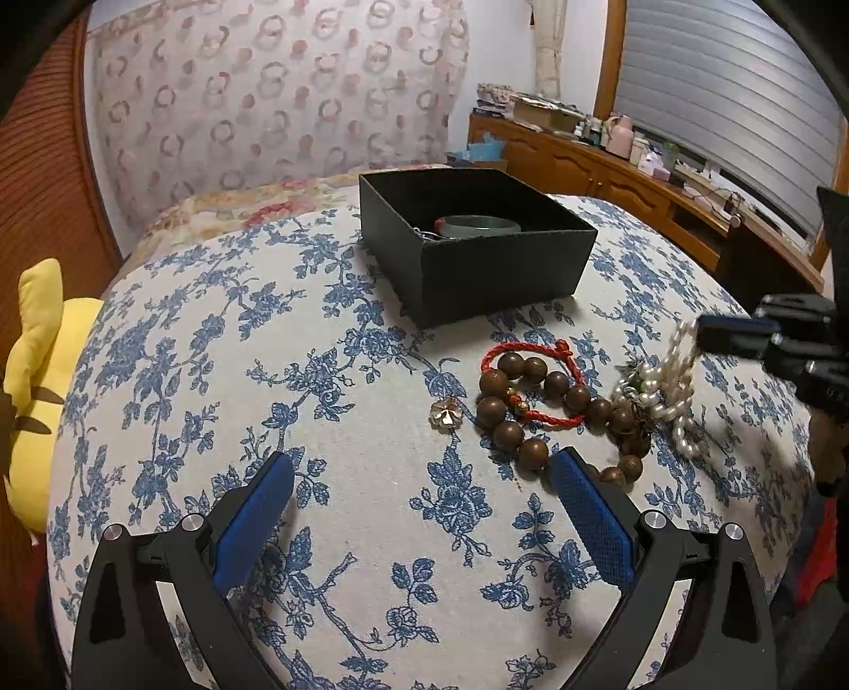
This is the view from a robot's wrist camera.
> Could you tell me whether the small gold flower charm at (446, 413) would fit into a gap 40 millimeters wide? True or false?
True.
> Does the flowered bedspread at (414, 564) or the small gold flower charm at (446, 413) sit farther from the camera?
The small gold flower charm.
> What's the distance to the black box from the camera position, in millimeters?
167 millimeters.
